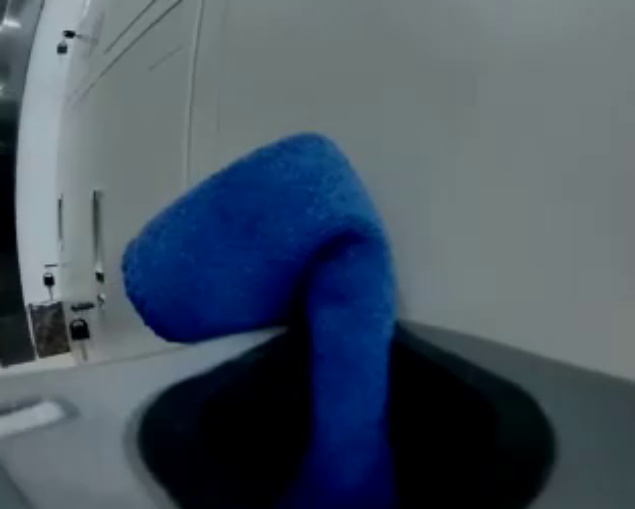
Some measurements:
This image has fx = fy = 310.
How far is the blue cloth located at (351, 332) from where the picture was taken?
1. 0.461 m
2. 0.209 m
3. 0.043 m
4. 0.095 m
4

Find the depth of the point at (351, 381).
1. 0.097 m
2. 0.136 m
1

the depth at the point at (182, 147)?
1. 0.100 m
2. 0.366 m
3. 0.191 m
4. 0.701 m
3

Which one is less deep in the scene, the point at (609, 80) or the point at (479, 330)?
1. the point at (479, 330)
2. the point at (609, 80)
2

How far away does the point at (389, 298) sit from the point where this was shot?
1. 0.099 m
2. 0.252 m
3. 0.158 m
1

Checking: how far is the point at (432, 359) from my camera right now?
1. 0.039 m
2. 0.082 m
2

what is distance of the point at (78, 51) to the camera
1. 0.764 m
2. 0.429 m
2

